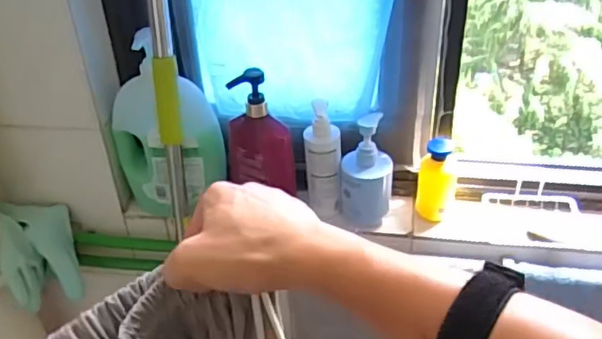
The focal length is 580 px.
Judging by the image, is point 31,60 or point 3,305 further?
point 3,305

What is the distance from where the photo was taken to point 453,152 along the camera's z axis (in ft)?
2.799

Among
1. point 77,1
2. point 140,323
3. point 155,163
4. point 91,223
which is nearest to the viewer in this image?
point 140,323

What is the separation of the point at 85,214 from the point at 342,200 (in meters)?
0.437

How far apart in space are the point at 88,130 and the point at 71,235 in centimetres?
18.8

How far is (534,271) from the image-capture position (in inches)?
33.58

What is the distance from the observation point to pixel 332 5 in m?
0.837

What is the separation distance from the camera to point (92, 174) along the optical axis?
925 mm

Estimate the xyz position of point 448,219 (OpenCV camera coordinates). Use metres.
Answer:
(0.228, 0.078, 0.892)

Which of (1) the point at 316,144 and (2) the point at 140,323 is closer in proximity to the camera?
(2) the point at 140,323

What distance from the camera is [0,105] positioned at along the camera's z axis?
2.853 ft

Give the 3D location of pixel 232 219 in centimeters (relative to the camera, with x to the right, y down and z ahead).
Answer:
(-4.1, 3.0, 34.6)

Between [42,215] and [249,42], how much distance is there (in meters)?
0.423

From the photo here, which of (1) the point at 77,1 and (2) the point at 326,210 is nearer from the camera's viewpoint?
(1) the point at 77,1

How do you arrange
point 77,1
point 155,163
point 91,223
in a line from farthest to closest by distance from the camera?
point 91,223
point 155,163
point 77,1

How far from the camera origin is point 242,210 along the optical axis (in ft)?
1.156

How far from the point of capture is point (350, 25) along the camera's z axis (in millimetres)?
847

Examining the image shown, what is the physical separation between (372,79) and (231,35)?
0.748 ft

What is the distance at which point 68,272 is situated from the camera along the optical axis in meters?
0.923

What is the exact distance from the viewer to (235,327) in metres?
0.393

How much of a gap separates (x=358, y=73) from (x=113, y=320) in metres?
0.606

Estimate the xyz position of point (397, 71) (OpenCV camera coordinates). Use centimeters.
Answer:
(14.4, -14.7, 86.4)

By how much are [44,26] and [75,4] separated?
54 mm
